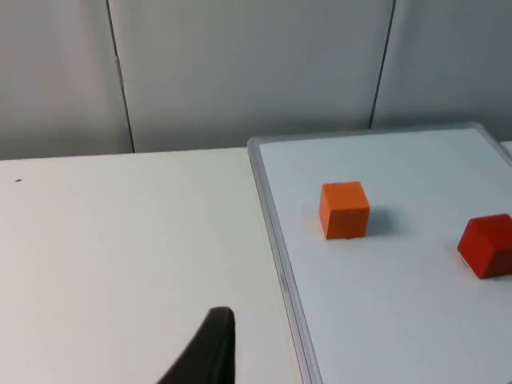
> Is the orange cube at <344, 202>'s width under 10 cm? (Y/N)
Y
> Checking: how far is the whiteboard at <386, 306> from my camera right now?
53.7 cm
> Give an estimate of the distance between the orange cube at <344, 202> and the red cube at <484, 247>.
16.0 cm
